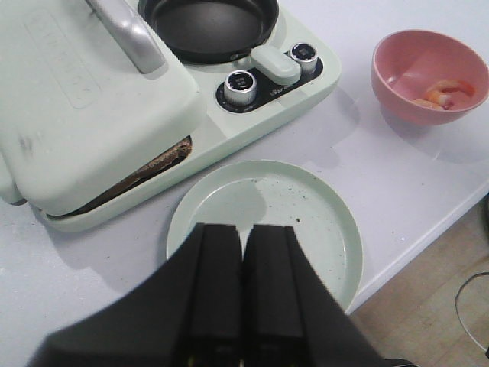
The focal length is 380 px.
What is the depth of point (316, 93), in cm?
41.3
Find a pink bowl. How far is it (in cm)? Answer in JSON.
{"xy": [415, 59], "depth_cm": 49.2}
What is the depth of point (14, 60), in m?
0.347
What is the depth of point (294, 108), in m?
0.408
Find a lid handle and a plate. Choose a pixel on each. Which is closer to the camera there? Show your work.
Lid handle: pixel (119, 18), depth ≈ 29.9 cm
Plate: pixel (245, 194), depth ≈ 40.1 cm
Comparison: 29.9 < 40.1
Closer: lid handle
